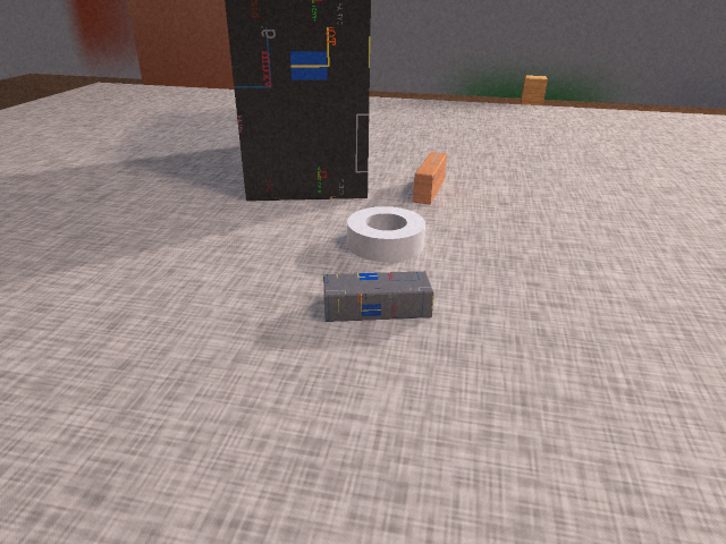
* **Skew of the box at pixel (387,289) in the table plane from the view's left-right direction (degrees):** 5°
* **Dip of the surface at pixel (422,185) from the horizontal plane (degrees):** 90°
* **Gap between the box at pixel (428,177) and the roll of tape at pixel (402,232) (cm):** 6.0 centimetres
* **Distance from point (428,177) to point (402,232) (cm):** 10.6 centimetres
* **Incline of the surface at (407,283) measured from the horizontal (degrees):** 0°
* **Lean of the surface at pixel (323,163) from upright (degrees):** 0°
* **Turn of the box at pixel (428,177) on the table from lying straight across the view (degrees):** 72°
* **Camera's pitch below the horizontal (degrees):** 30°
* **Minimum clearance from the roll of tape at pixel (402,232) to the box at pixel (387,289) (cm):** 4.8 centimetres
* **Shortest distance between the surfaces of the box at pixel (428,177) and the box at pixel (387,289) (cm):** 15.8 centimetres
